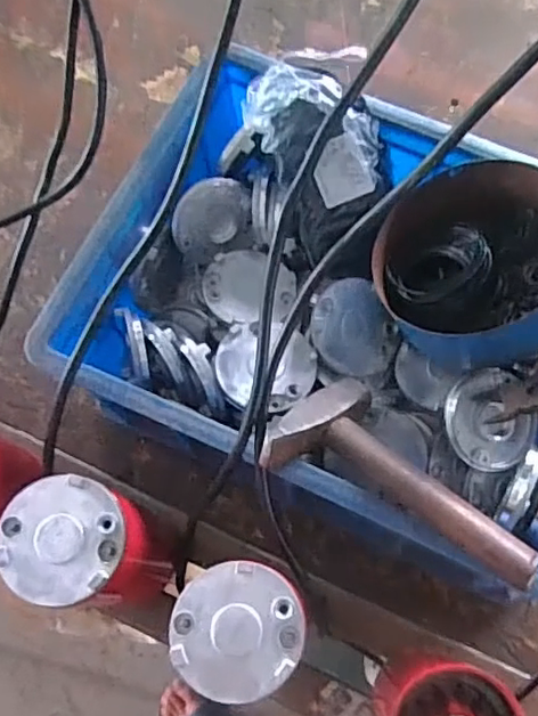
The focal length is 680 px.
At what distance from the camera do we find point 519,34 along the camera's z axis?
737mm

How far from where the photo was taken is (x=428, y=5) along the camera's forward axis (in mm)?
749

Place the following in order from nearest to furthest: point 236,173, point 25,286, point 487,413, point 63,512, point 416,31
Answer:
point 63,512
point 487,413
point 236,173
point 25,286
point 416,31

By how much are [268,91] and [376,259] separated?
0.473ft

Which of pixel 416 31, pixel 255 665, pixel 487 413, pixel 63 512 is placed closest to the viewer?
pixel 255 665

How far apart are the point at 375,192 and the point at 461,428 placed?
196 mm

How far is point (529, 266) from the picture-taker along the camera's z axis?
495mm

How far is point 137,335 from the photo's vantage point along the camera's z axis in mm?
519

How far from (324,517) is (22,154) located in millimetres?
481

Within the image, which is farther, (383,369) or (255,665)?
(383,369)

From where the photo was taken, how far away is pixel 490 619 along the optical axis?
52.3 centimetres

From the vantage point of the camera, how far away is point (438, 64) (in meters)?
0.73

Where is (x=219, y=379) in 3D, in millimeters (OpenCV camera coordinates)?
(-36, 16, 501)

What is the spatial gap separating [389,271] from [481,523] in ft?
0.68

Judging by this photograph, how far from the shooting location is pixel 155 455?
594mm

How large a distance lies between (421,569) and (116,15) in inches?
26.44

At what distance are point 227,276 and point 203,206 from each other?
0.196 ft

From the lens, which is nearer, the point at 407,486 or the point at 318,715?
the point at 407,486

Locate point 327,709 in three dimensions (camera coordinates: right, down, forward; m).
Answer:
(0.046, 0.274, 0.512)

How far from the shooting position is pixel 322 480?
42.6 centimetres

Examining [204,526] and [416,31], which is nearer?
[204,526]

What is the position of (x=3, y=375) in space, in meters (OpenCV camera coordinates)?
(-0.241, 0.017, 0.635)

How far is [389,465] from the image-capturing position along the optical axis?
0.42 m
